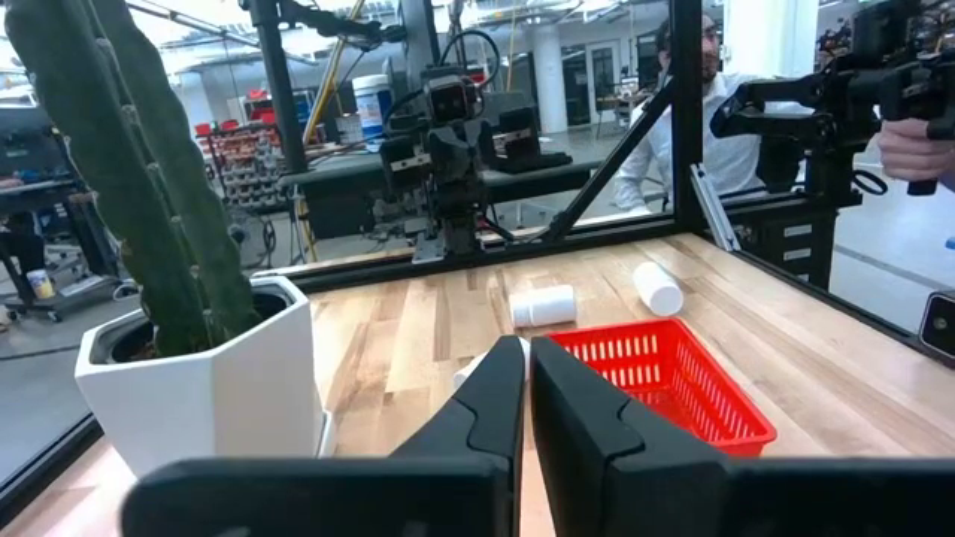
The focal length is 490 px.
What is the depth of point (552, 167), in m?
1.09
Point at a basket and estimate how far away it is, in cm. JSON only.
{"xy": [648, 357], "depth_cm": 40.0}
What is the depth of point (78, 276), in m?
3.38
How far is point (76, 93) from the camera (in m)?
0.25
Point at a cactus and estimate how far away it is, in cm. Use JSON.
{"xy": [105, 91], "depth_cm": 25.4}
